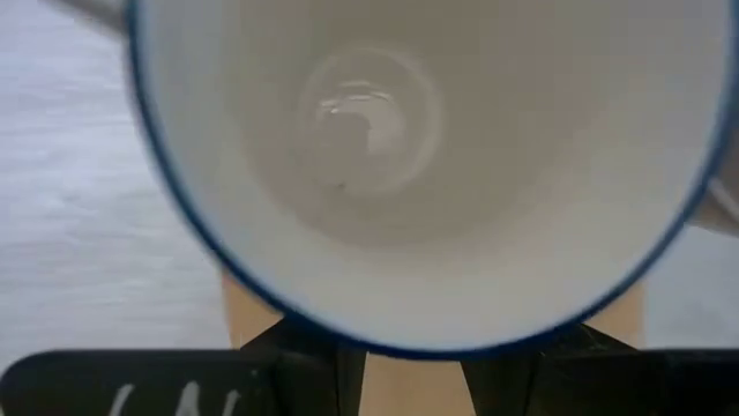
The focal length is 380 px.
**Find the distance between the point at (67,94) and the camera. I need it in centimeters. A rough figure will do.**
It's roughly 18 cm from the lens.

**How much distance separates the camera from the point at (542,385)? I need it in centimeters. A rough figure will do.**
Approximately 6 cm.

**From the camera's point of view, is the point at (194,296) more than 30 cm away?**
no

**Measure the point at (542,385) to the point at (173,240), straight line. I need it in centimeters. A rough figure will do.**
Straight line: 19 cm.

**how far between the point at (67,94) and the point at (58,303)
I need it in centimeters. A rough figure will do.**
About 11 cm, straight-line.

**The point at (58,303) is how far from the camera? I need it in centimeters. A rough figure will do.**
Roughly 19 cm from the viewpoint.

